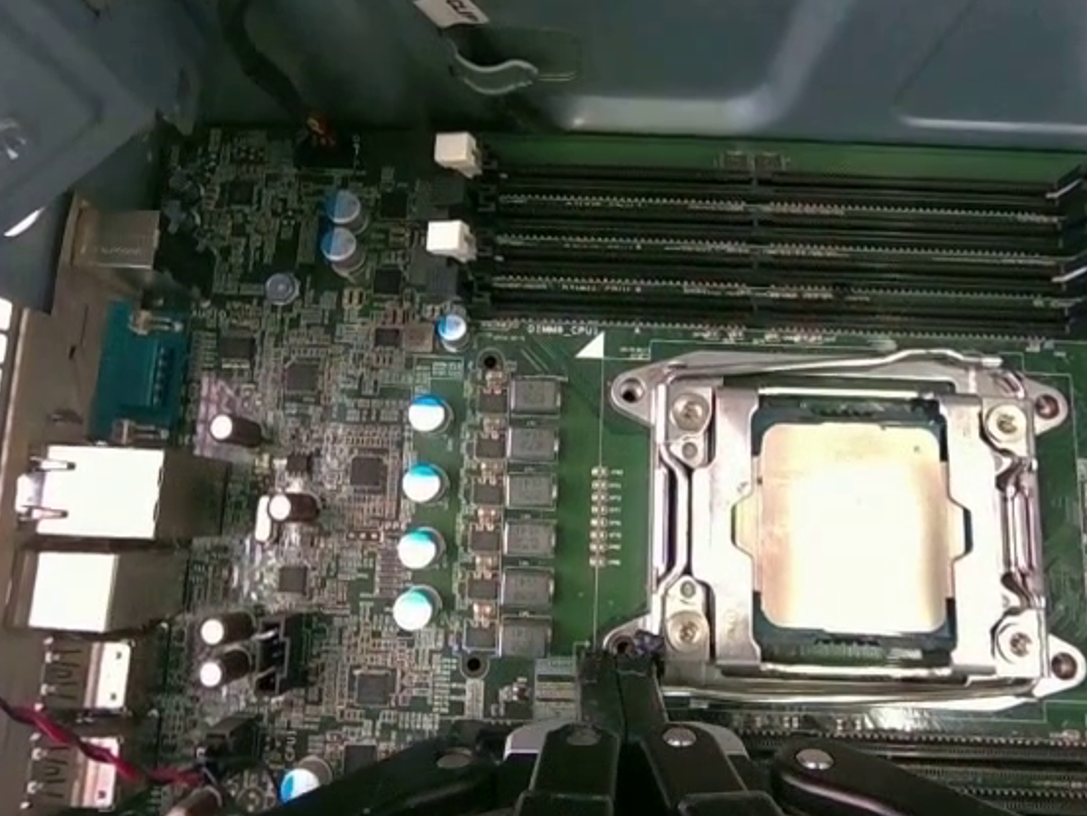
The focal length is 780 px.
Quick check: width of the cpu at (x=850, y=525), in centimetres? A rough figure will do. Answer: 5
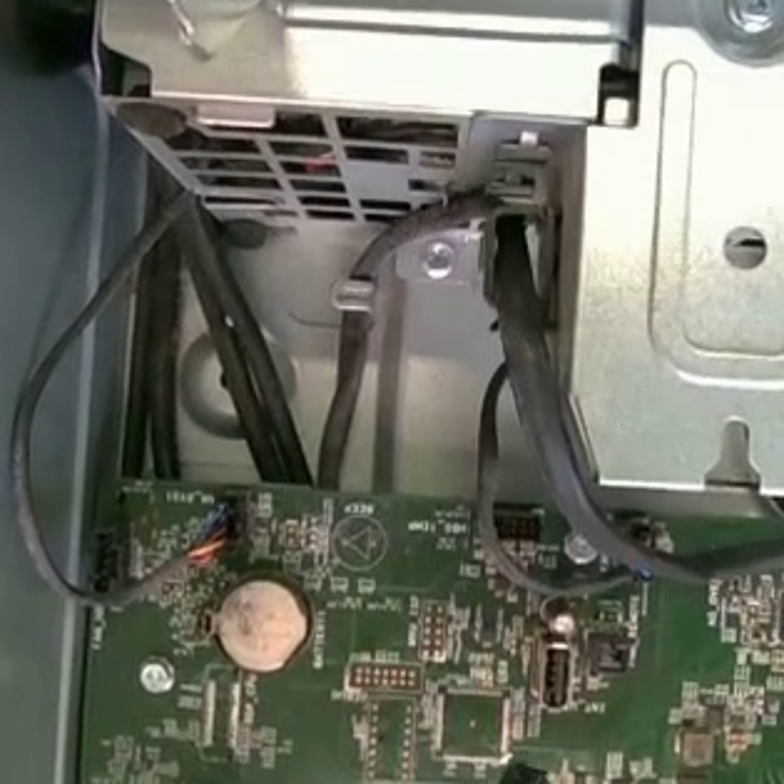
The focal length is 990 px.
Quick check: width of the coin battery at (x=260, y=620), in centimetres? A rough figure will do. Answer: 2
